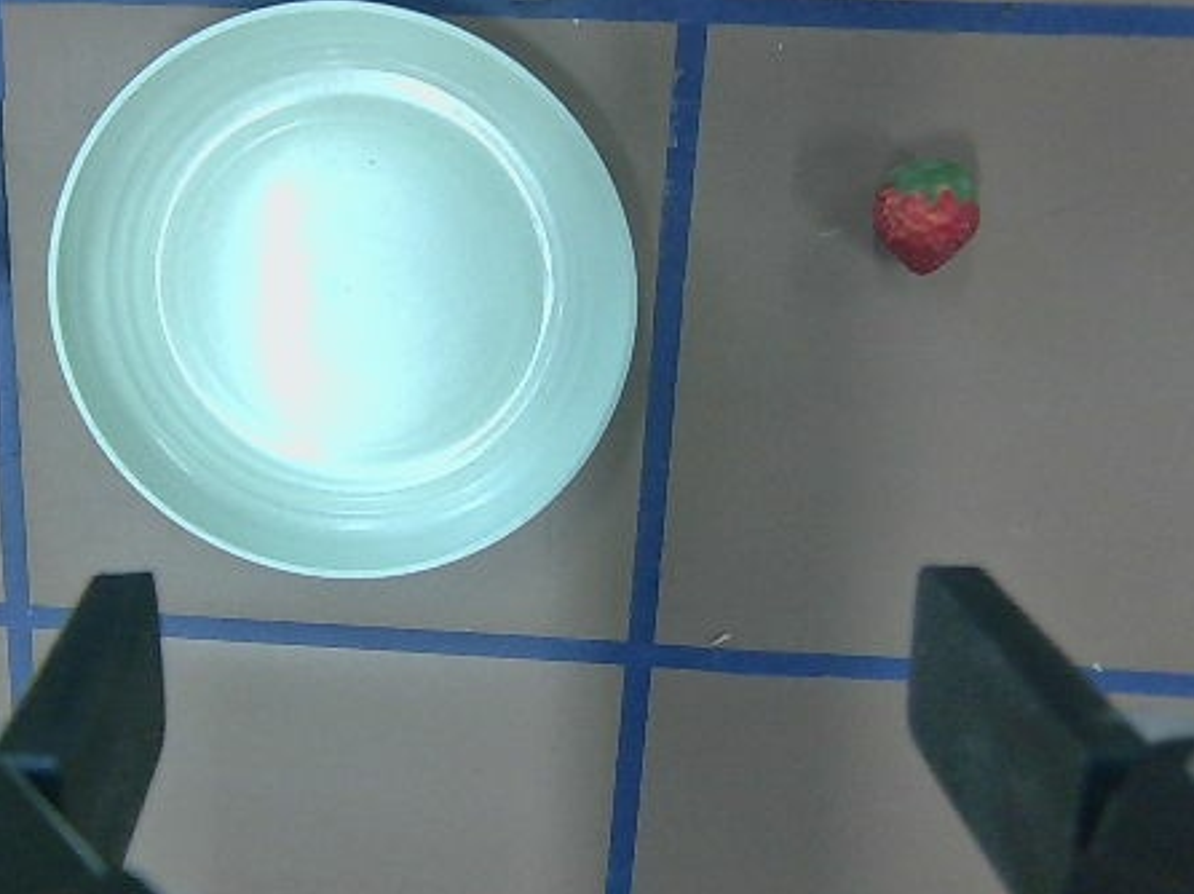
> Can I get the width of the strawberry? Use cm.
3.4 centimetres
> Could you tell me the width of the plate? Use cm.
19.6 centimetres
> Camera distance of the plate? Use cm.
43.2 centimetres
> Distance of the strawberry from the lens? Use cm.
39.6 centimetres
